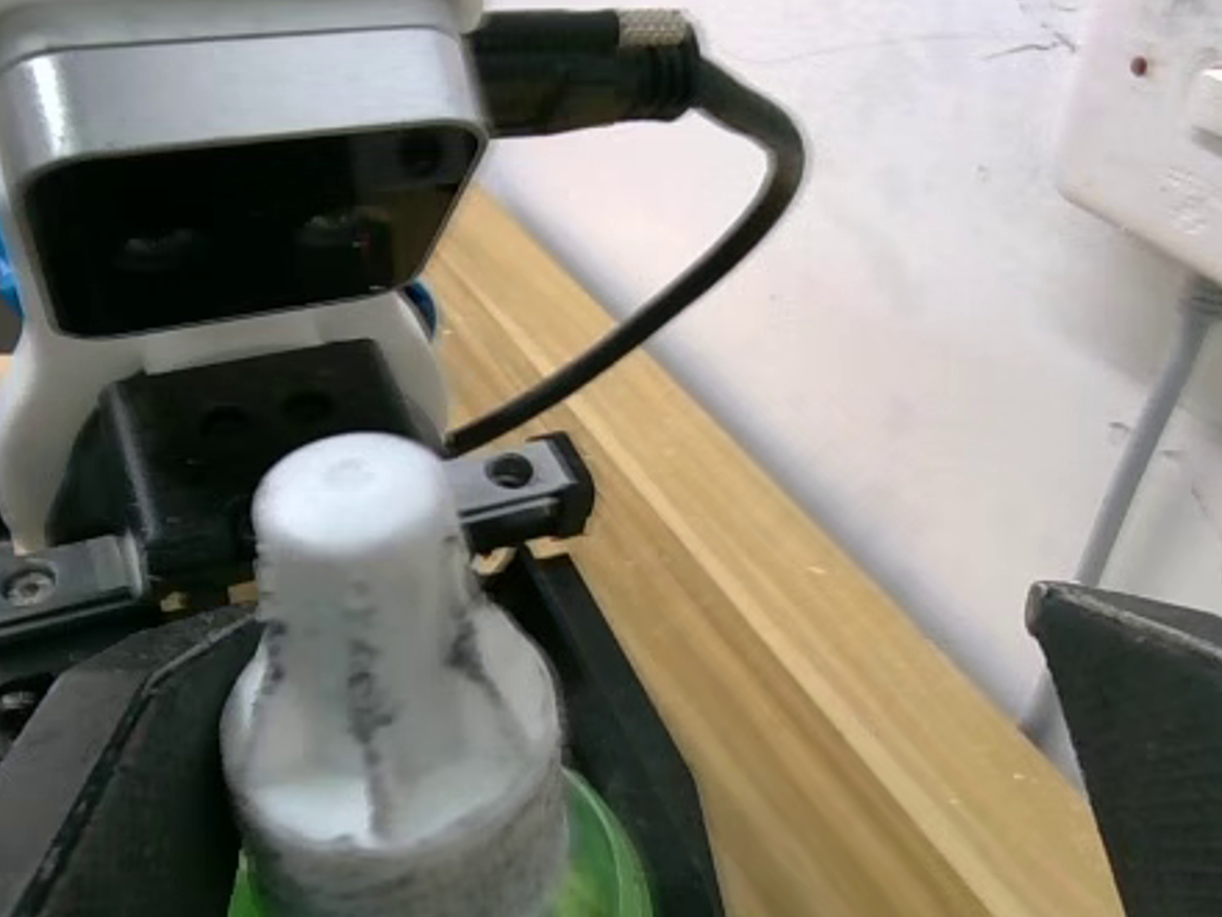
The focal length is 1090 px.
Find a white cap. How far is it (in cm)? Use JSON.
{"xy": [392, 718], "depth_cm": 8.1}
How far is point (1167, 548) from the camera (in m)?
0.298
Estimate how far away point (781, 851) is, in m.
0.311
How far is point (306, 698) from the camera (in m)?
0.081
